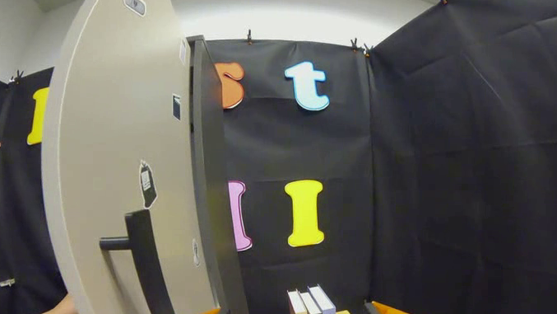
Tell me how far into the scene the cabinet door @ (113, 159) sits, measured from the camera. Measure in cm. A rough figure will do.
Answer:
18
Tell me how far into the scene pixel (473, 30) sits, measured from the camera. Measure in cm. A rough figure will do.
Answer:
56
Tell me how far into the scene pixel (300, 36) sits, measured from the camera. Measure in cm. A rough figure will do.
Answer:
125
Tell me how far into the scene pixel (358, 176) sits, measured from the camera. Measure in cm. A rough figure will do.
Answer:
115
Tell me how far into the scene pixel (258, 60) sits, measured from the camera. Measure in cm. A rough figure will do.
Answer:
115
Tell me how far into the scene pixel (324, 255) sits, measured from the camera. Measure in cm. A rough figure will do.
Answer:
107
